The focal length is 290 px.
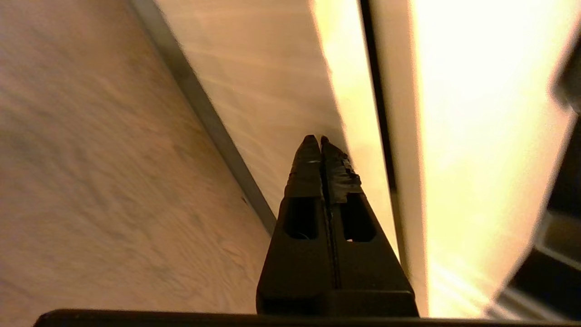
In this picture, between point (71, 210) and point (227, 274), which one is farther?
point (227, 274)

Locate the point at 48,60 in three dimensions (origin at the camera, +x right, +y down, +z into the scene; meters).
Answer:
(-0.299, -0.129, 0.356)

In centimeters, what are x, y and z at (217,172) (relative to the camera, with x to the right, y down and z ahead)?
(-14.1, 1.4, 55.3)

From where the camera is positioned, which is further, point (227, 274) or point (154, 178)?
point (227, 274)

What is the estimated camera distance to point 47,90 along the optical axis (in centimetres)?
36.5

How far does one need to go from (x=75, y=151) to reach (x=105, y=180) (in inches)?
2.25

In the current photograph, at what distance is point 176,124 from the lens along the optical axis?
0.48 m

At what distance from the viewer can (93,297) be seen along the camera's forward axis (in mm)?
486

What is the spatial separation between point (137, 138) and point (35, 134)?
4.69 inches

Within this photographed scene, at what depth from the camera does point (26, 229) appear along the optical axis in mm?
399

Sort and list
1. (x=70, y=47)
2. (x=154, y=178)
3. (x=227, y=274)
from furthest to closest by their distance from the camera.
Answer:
(x=227, y=274) → (x=154, y=178) → (x=70, y=47)

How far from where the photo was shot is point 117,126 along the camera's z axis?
0.42 metres

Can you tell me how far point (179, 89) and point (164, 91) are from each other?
23 millimetres

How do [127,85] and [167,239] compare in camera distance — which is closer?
[127,85]

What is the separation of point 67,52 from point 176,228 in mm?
321

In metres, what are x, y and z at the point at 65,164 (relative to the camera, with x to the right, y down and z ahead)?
(-0.314, -0.001, 0.402)

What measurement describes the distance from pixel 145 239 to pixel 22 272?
161 millimetres

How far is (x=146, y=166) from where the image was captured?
471 millimetres

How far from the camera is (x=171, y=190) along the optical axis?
1.674 feet

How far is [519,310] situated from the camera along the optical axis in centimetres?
65.9

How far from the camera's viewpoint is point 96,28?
1.231 feet

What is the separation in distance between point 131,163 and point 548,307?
903mm

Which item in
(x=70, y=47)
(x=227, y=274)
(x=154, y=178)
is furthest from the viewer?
(x=227, y=274)
